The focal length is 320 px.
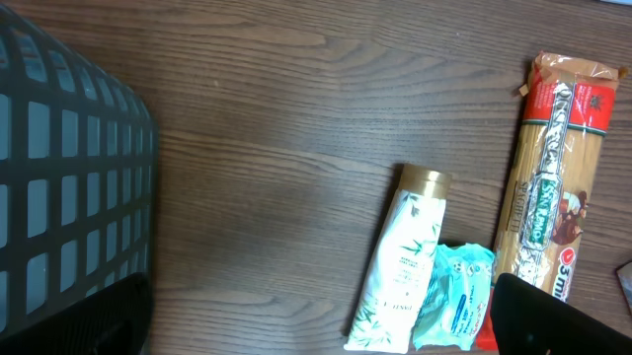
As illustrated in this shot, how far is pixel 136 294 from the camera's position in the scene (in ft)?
0.283

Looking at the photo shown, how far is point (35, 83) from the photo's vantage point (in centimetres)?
14.5

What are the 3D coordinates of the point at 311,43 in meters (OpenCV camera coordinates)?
(-0.006, -0.140, 0.333)

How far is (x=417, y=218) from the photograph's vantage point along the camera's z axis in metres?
0.314

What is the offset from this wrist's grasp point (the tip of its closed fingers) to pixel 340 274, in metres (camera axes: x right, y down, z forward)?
(0.026, 0.073, 0.260)

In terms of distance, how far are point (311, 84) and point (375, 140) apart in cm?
9.0

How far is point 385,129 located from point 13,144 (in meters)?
0.293

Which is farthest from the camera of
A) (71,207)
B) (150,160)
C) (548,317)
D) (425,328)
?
(425,328)

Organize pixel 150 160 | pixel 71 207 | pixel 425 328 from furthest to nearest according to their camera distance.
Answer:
pixel 425 328, pixel 150 160, pixel 71 207

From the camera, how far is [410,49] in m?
0.339

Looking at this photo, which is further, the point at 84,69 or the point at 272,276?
the point at 272,276

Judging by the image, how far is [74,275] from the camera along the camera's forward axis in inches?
7.26

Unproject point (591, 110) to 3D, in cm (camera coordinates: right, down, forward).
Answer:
(27.6, -6.9, 32.1)

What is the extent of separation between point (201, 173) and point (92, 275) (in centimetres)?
15.2

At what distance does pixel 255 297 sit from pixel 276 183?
0.419 ft

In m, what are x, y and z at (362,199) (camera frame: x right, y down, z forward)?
(0.049, 0.023, 0.349)

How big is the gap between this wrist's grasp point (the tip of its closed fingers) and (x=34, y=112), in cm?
15.3

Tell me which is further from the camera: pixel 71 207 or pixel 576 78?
pixel 576 78

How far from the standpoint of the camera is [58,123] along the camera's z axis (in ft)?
0.537

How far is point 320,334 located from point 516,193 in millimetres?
265

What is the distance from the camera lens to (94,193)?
0.666 ft

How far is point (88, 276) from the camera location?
0.652 feet

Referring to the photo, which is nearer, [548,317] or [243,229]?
[548,317]

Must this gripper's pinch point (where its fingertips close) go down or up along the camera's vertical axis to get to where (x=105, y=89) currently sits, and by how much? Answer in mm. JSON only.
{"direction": "up", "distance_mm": 94}

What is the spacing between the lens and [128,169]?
0.255 m

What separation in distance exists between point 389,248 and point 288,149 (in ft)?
0.480

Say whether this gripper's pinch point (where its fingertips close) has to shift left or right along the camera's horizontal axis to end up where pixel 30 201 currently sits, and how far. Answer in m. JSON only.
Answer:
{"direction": "left", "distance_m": 0.132}
